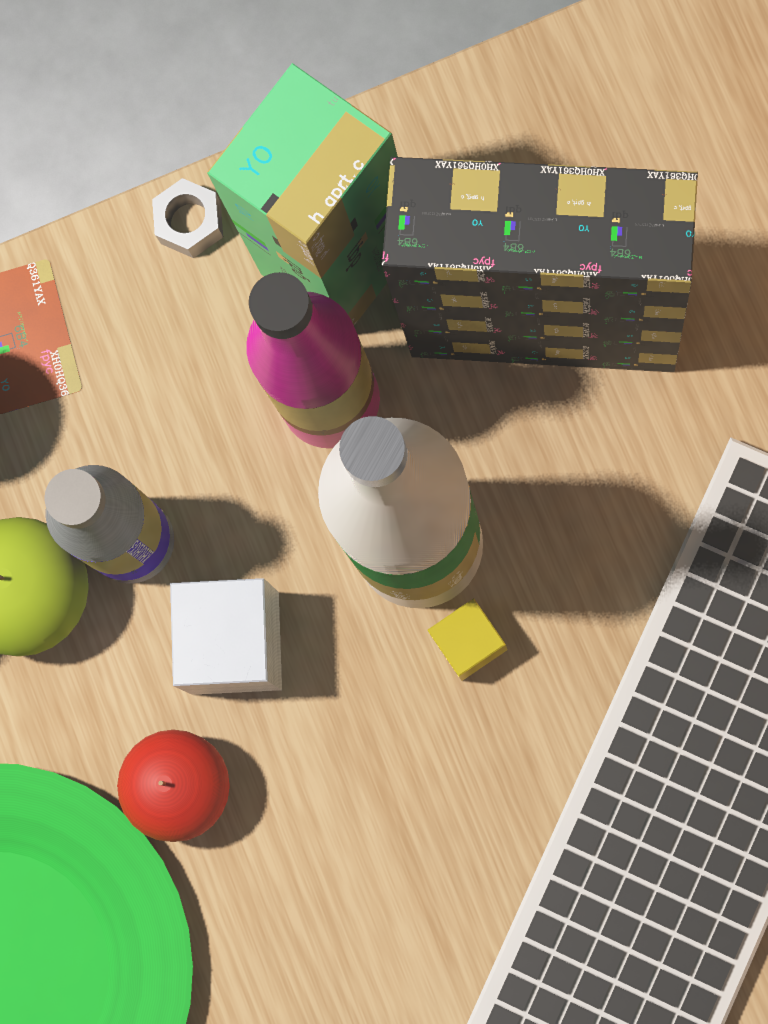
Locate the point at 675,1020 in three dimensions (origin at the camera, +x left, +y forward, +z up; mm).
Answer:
(-163, 1237, -284)

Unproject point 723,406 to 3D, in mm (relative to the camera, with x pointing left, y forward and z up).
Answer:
(-200, 1305, 62)

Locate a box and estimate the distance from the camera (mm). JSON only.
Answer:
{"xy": [540, 262], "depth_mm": 1118}

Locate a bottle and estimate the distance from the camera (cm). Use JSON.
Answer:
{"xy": [309, 360], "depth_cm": 115.5}

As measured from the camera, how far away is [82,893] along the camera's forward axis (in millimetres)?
1288

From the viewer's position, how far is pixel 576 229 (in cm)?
111.9

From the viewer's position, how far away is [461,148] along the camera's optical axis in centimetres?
134.5

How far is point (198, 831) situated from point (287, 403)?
25.1 centimetres

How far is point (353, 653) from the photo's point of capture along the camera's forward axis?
1.301 metres

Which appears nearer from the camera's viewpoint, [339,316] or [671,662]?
[339,316]

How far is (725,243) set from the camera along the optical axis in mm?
1321

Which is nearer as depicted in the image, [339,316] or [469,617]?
[339,316]

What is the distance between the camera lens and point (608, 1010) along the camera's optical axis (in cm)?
123.9

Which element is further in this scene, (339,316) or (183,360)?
(183,360)

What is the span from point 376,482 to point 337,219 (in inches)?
7.86

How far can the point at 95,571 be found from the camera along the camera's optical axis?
52.06 inches

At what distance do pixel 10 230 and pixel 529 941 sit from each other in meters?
1.197

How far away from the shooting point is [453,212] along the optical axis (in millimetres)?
1126

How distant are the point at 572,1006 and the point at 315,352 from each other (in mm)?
396
